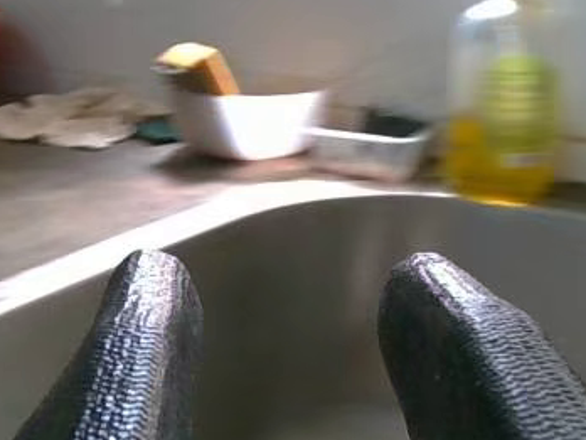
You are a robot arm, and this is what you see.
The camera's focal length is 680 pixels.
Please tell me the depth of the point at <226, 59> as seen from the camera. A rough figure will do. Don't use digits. six hundred seventy-five millimetres
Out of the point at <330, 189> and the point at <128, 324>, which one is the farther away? the point at <330, 189>
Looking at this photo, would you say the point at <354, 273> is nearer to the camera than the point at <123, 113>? yep
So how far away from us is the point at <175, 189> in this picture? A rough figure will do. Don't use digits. four hundred ninety-one millimetres
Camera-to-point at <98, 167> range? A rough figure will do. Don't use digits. five hundred forty-two millimetres
